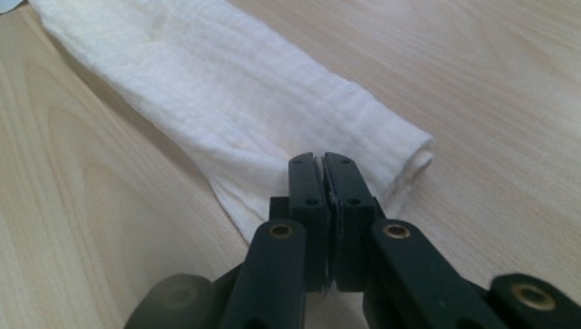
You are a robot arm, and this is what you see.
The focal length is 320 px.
[request] Is point (22,272) nearer to the point the photo was taken from than point (340,44)?
[reply] Yes
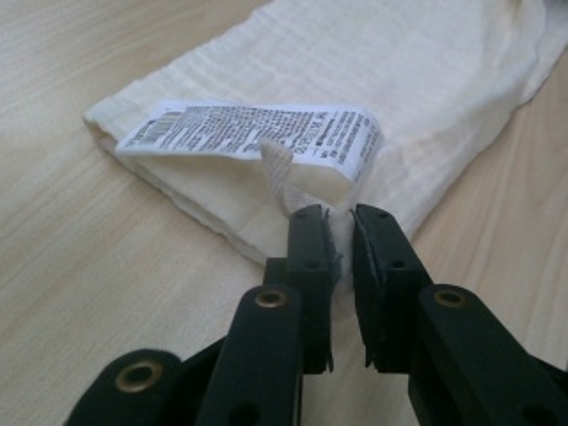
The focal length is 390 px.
[request] Is point (4,75) nearer to the point the photo was taken from than point (306,183)?
[reply] No
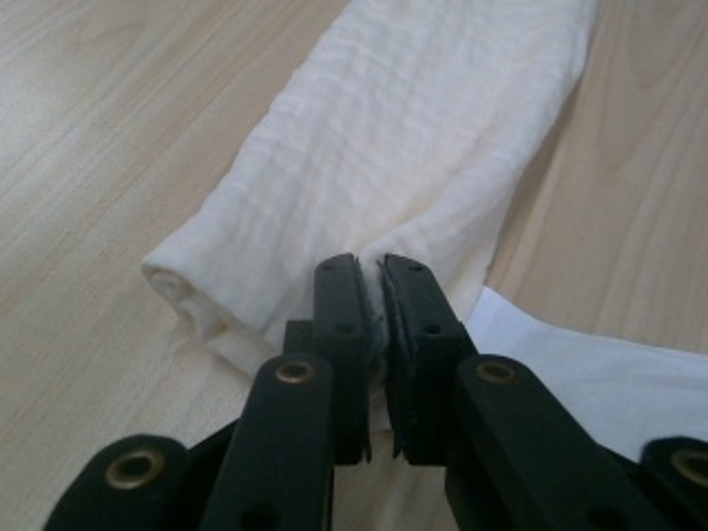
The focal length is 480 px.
[request] Is point (616,293) nearer to the point the photo was taken from than point (514,36)?
[reply] Yes
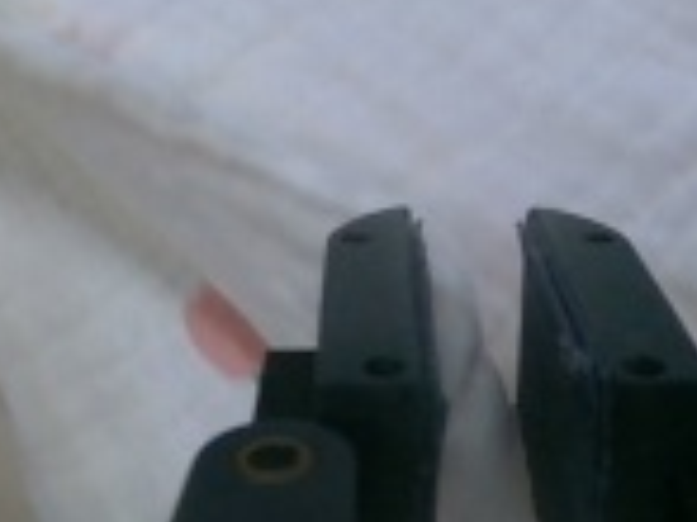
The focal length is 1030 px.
[request] Is point (225,45) nearer to the point the photo was taken from than point (206,348)?
[reply] No
